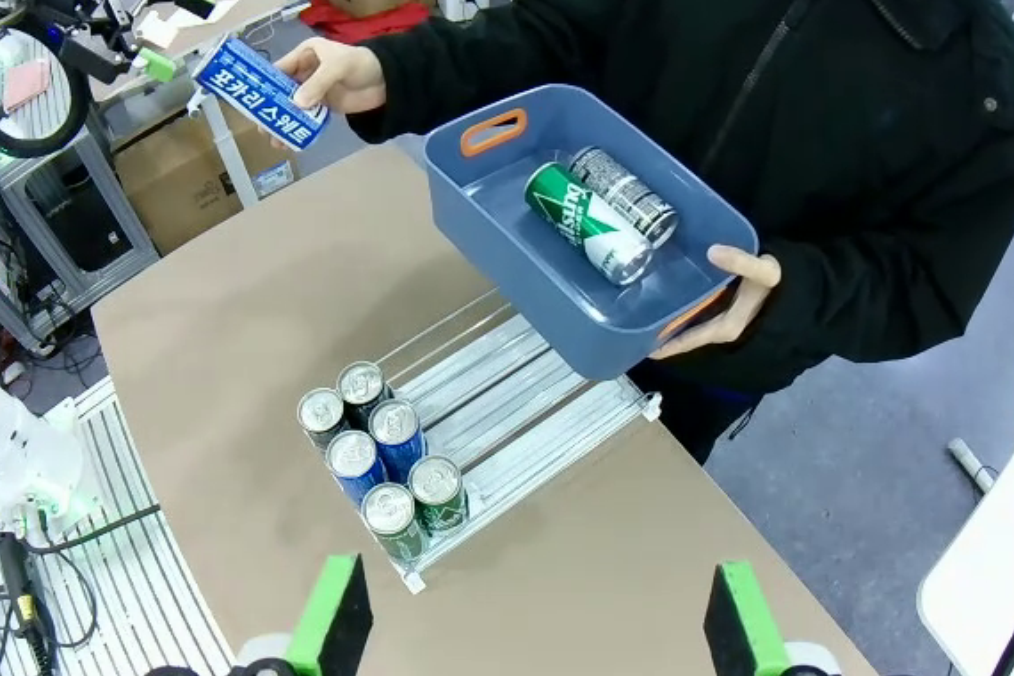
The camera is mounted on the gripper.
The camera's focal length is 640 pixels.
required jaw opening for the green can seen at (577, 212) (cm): 5.0
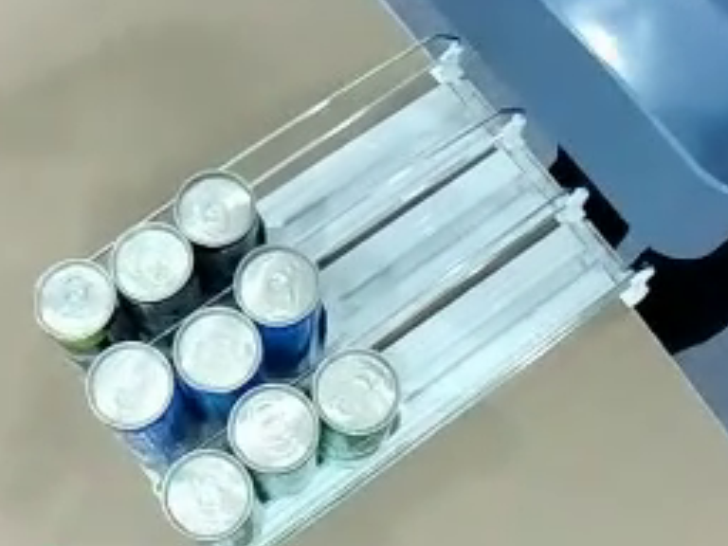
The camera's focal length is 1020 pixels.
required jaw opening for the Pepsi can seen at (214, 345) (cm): 5.2
